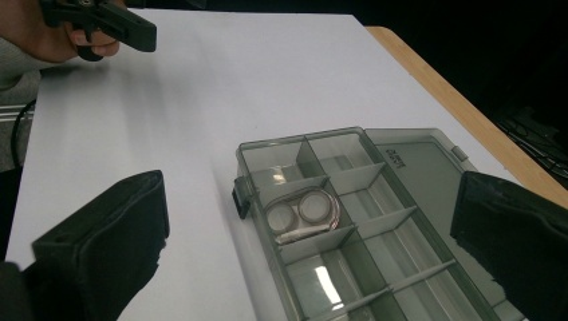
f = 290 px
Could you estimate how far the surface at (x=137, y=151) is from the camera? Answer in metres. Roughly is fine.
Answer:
0.27 m
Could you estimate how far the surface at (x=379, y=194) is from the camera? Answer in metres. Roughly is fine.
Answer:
0.29 m
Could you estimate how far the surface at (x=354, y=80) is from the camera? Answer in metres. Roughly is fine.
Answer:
0.43 m
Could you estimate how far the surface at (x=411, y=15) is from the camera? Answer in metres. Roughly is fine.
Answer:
1.25 m
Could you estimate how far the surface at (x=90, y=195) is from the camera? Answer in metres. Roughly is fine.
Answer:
0.24 m
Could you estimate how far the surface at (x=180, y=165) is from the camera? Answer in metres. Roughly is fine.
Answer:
0.27 m
